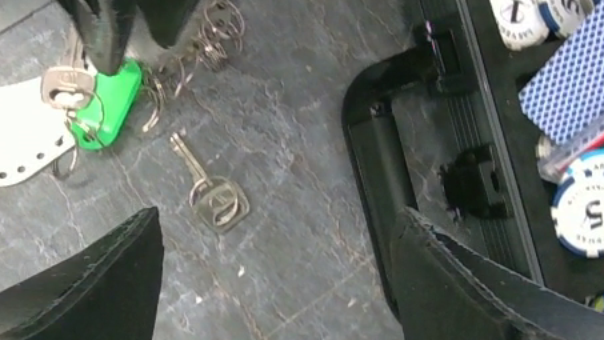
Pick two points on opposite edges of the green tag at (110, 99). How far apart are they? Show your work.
True size ≈ 4.7 cm
Edges: (83, 149), (132, 62)
Apparent size = √((132 - 83)² + (149 - 62)²) = 100 px
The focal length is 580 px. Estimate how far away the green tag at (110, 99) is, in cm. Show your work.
Depth = focal length · true size / apparent size = 580 · 4.7 / 100 = 27.3 cm
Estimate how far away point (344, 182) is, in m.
0.296
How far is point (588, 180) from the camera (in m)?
0.260
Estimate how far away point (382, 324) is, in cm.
28.8
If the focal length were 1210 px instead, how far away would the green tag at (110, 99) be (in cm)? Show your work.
Depth = focal length · true size / apparent size = 1210 · 4.7 / 100 = 56.9 cm
